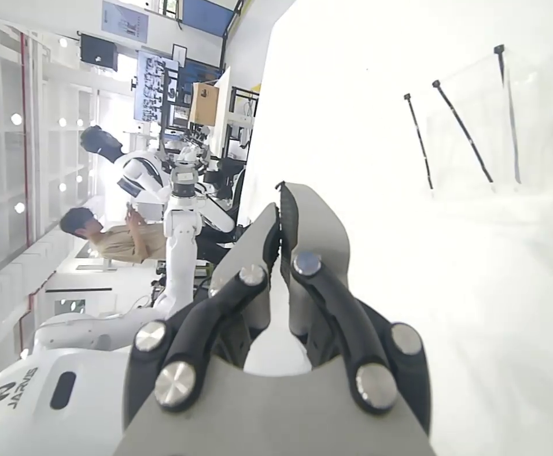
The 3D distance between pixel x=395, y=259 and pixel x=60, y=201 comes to 7.36 m.
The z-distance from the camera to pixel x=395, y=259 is 0.28 m.
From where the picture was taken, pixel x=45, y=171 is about 5.25 m away.
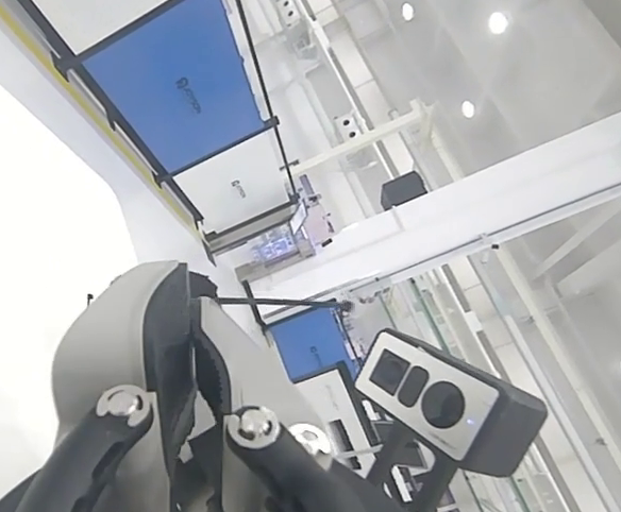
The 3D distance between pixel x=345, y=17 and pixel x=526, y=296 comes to 3.79 m.
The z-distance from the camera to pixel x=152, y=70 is 2.63 m.
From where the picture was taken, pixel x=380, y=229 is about 4.37 m away.
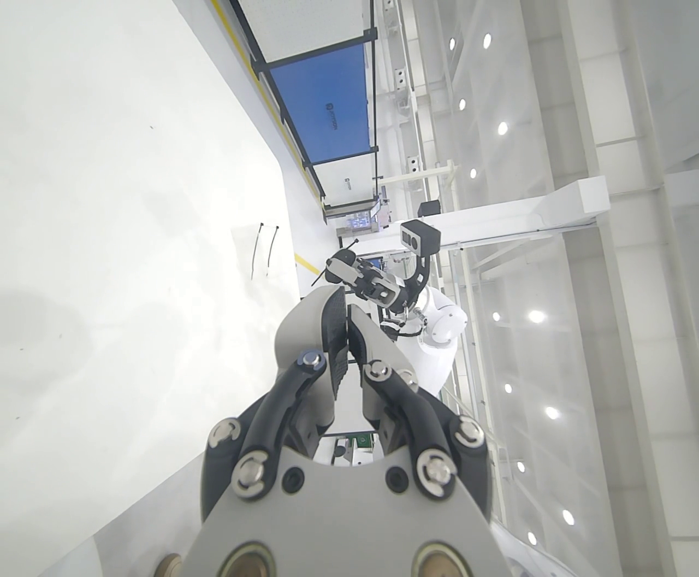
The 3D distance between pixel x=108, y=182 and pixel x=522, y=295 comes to 5.09 m.
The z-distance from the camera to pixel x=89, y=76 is 0.20 m.
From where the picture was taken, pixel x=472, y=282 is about 5.53 m away.
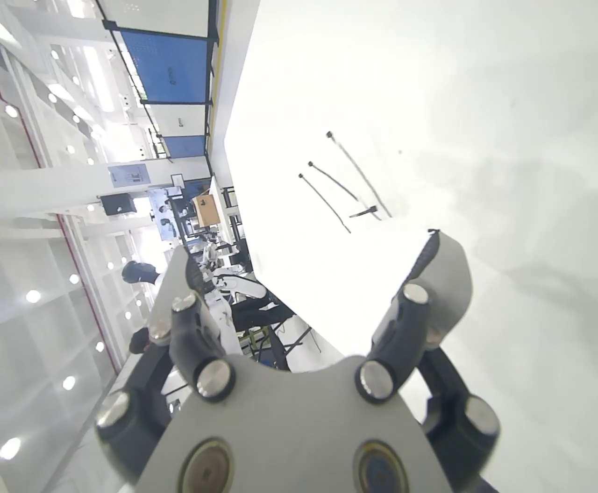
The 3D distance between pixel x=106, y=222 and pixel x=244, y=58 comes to 5.26 m.
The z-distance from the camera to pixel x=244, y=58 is 1.90 m.
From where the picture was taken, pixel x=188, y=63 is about 2.66 m away.
